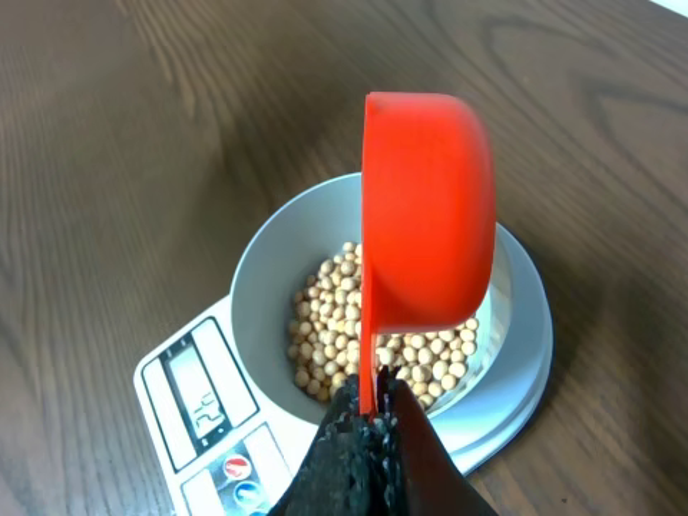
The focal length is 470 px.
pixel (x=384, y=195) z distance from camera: 9.5 cm.
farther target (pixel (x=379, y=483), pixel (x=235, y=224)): Pixel (x=235, y=224).
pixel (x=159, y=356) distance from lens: 27.7 cm.
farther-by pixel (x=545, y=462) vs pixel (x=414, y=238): 12.4 cm.
